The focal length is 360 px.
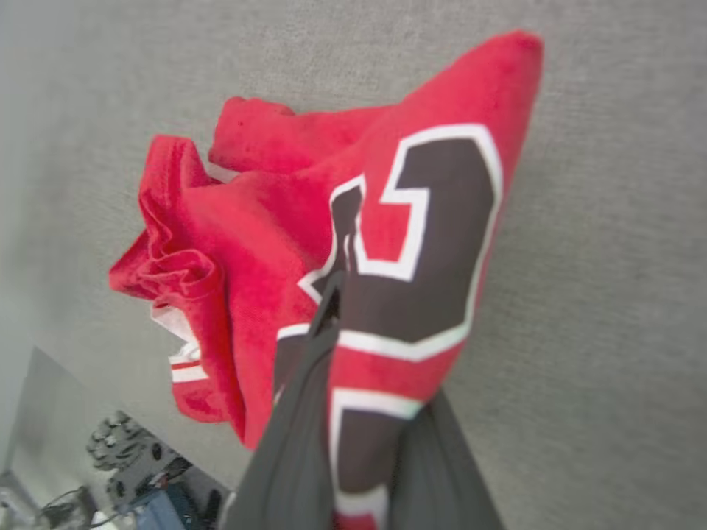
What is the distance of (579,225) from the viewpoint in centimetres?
14.4

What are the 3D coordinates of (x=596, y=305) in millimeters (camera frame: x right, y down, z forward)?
(97, 16, 141)

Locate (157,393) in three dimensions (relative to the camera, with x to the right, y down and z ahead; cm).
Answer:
(-13.4, 8.8, 24.4)

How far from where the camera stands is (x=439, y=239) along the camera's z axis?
2.15 inches

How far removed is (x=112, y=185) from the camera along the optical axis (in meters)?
0.269

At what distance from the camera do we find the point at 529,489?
151 millimetres

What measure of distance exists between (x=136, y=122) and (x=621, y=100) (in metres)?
0.299

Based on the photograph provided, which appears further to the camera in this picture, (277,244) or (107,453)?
(107,453)

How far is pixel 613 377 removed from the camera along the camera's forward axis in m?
0.138

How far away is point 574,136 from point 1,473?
1260mm

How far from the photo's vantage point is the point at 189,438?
232 mm

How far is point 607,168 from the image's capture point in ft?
0.465

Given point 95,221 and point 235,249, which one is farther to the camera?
point 95,221

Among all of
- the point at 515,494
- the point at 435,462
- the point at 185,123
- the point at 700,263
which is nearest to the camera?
the point at 435,462

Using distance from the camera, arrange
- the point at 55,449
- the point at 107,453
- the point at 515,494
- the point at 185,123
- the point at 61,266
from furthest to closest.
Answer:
the point at 55,449
the point at 107,453
the point at 61,266
the point at 185,123
the point at 515,494

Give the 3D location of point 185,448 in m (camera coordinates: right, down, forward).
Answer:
(-0.110, 0.121, 0.235)

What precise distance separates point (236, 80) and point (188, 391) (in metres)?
0.192

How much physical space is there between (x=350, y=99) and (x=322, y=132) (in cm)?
4.3

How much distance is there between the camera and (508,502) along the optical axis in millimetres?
154

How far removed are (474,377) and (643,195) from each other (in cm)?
10.0

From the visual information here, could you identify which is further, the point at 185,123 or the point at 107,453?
the point at 107,453

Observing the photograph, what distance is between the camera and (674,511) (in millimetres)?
129

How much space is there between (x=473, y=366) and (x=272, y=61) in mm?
206
